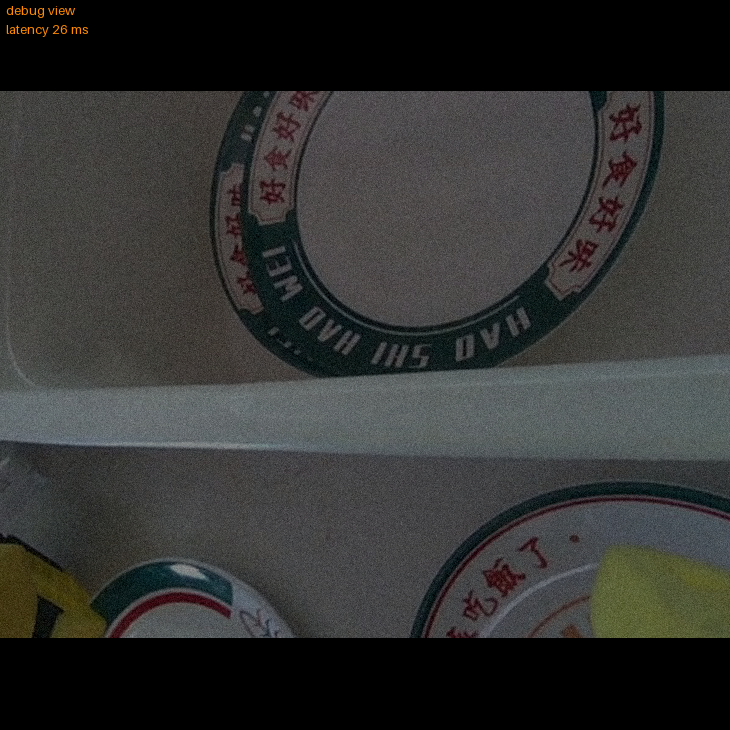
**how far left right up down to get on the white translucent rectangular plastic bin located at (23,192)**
Left 11.7 cm, up 0.6 cm.

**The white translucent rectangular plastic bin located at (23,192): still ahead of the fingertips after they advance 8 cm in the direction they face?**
Yes.

